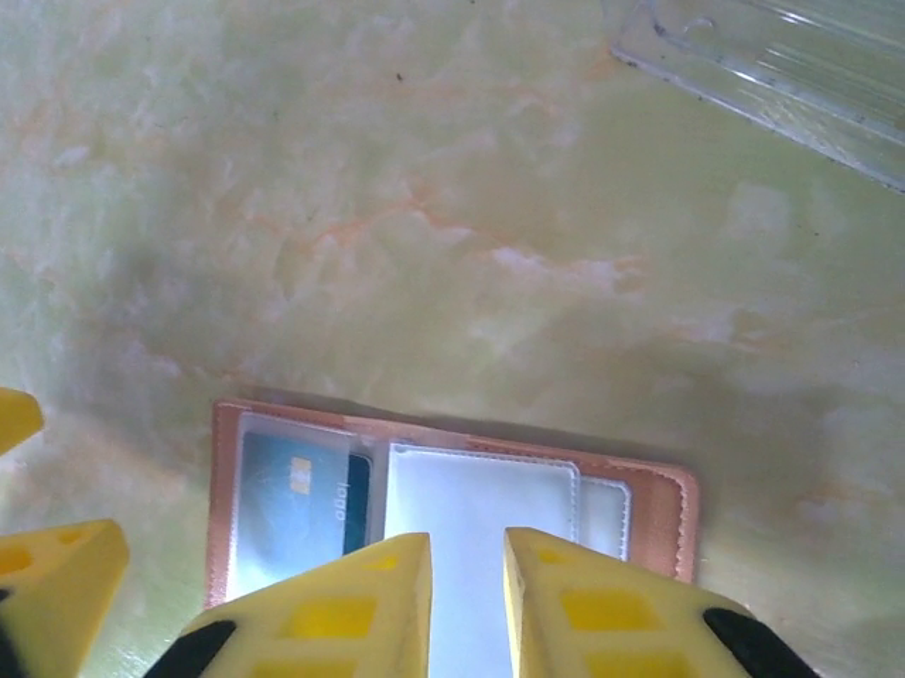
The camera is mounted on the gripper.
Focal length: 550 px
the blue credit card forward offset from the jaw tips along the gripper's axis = 0.075 m
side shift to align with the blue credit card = 0.053 m to the left
